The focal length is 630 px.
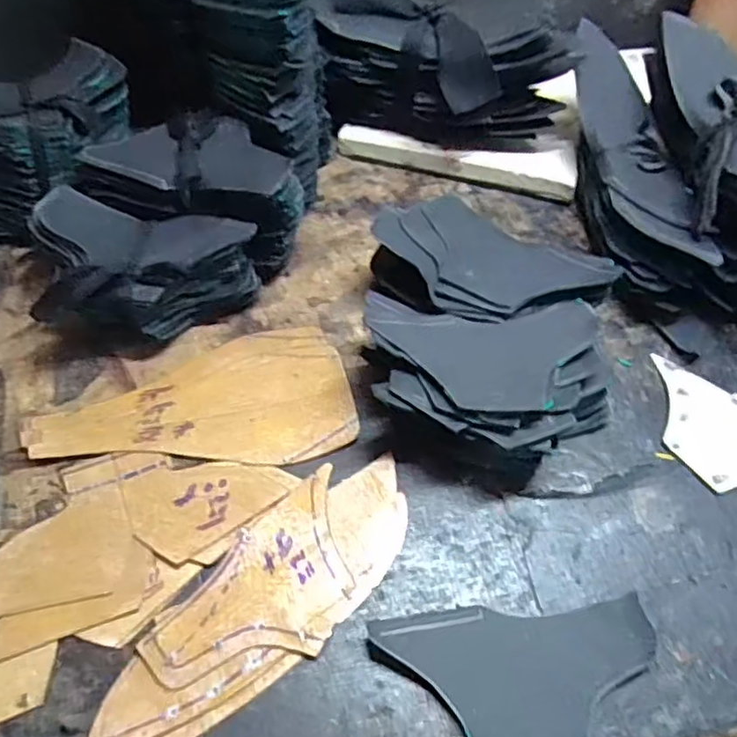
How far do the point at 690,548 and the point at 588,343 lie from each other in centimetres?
14.2

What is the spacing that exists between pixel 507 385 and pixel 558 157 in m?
0.309

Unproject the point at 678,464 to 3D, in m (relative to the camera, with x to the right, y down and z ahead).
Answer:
(0.208, 0.065, 0.419)

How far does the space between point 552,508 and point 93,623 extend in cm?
27.7

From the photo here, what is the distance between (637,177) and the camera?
509 mm

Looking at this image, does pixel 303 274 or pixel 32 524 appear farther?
pixel 303 274

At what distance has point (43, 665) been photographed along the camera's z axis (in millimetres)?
332

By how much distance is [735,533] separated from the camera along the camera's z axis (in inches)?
15.51

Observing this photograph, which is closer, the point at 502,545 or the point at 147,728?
the point at 147,728

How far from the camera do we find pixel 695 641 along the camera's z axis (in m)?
0.351

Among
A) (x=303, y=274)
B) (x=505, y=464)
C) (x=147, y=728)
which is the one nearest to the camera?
(x=147, y=728)

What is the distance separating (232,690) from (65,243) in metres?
0.317

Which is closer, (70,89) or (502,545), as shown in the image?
(502,545)

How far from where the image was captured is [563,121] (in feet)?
2.022

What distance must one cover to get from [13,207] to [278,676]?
413 millimetres

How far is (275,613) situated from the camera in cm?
35.0

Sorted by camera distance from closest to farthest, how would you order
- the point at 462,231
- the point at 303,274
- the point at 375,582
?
the point at 375,582
the point at 462,231
the point at 303,274

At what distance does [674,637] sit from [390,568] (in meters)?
0.166

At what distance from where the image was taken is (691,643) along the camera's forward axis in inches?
13.80

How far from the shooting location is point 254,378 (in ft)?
1.477

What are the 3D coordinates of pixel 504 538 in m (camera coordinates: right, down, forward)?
(0.084, 0.105, 0.386)

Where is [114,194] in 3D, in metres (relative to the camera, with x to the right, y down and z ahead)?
(-0.188, -0.129, 0.477)

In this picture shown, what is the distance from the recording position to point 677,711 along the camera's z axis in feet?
1.075
